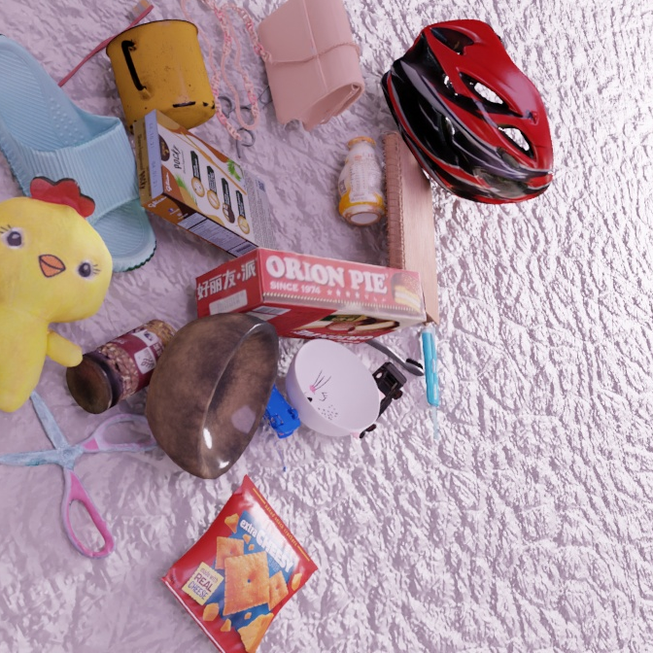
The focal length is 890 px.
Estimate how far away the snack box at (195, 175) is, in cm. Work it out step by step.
Edge pixels: (134, 148), (274, 244)
Real size ≈ 17.9 cm
Size in the image = √((274 − 134)² + (244 − 148)²) = 170 px
Distance from the camera = focal length × real size / size in the image = 890 × 17.9 / 170 = 93.7 cm
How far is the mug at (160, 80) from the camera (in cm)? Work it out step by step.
Edge pixels: (159, 20), (185, 128)
Real size ≈ 11.7 cm
Size in the image = √((185 − 159)² + (128 − 20)²) = 111 px
Distance from the camera = focal length × real size / size in the image = 890 × 11.7 / 111 = 93.8 cm
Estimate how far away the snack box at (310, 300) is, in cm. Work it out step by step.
Edge pixels: (195, 280), (428, 316)
Real size ≈ 25.5 cm
Size in the image = √((428 − 195)² + (316 − 280)²) = 236 px
Distance from the camera = focal length × real size / size in the image = 890 × 25.5 / 236 = 96.2 cm
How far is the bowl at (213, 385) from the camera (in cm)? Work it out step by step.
Edge pixels: (211, 314), (211, 478)
Real size ≈ 15.8 cm
Size in the image = 478 − 314 = 164 px
Distance from the camera = focal length × real size / size in the image = 890 × 15.8 / 164 = 85.7 cm
